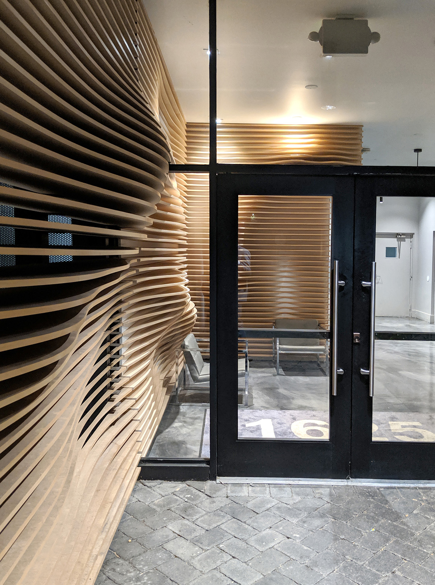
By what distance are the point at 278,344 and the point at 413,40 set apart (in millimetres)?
2570

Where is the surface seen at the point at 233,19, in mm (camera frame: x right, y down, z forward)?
(122, -2119, 3512)

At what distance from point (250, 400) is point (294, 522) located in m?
0.99

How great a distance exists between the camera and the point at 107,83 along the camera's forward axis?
2107 mm

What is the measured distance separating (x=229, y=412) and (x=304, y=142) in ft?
7.46

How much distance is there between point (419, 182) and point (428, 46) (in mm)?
1026

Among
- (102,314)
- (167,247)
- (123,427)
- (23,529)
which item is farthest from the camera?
(167,247)

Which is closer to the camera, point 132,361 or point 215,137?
point 132,361

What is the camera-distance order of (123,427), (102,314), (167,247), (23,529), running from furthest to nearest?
1. (167,247)
2. (123,427)
3. (102,314)
4. (23,529)

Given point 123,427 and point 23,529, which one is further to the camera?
point 123,427

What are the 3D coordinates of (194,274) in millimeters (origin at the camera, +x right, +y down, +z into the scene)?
(-184, -150, 3682)

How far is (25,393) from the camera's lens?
1.20 meters

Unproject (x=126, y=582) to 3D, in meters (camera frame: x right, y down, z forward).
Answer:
(-0.50, 1.60, 2.50)

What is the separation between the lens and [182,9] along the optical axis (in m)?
3.46

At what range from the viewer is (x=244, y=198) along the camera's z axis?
3.66 meters

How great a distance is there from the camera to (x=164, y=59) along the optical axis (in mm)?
3646

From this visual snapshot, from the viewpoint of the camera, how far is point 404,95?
3619mm

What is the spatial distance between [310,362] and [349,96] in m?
2.16

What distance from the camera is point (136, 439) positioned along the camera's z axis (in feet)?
10.4

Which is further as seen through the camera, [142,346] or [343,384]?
[343,384]

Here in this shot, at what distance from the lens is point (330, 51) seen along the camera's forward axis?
138 inches

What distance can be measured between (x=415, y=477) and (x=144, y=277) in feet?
8.92

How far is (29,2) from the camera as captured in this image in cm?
129
